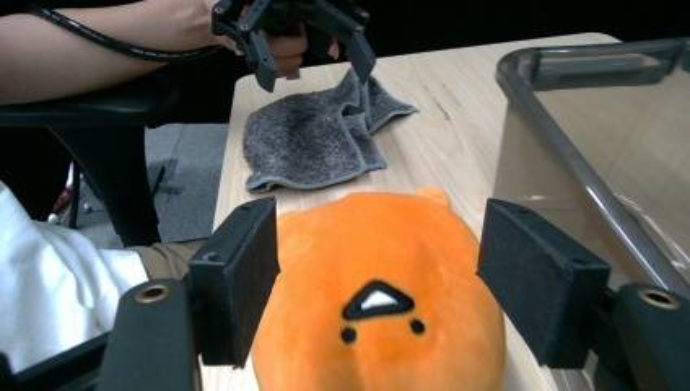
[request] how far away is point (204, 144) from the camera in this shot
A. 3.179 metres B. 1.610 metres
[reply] B.
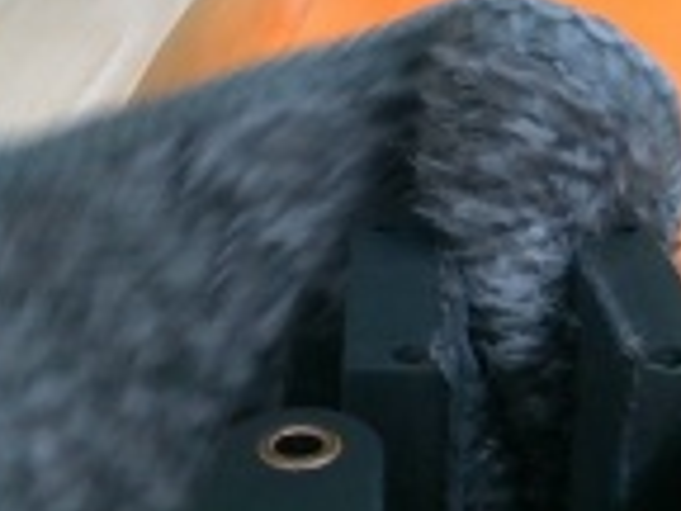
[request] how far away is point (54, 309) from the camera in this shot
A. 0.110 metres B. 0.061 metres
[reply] A.
